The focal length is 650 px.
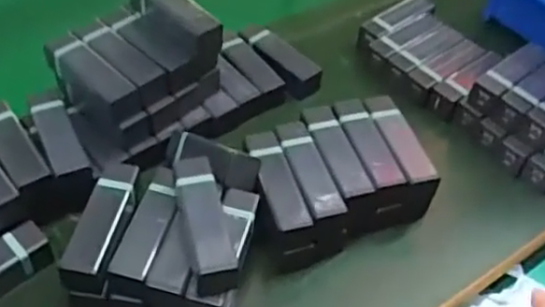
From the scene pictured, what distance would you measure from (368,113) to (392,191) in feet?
0.24

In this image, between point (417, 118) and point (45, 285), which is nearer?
point (45, 285)

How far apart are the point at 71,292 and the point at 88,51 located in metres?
0.18

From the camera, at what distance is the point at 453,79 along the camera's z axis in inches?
23.04

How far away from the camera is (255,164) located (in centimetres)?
46.4

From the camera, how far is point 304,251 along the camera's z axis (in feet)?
1.52

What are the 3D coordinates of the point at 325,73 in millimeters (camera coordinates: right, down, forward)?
(50, -76, 615)

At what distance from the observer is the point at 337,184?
462 mm

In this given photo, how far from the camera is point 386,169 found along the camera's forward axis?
471 mm

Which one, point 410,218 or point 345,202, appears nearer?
point 345,202

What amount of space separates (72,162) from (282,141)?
15.2 centimetres

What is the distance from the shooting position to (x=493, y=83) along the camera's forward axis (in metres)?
0.55

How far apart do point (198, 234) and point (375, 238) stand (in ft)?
0.53

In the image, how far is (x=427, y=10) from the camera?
654 millimetres

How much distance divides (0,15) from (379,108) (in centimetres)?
58.1

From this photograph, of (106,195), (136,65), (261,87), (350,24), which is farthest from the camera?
(350,24)

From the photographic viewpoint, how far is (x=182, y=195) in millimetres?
414

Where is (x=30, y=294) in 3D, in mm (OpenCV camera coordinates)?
(-166, 97, 444)

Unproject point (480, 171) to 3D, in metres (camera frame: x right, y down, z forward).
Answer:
(0.179, 0.016, 0.563)

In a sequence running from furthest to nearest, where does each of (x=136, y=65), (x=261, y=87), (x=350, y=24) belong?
(x=350, y=24), (x=261, y=87), (x=136, y=65)

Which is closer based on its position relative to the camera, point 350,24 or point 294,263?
point 294,263

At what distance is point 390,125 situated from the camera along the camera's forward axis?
50.5 cm

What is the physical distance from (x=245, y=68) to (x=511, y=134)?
0.760ft
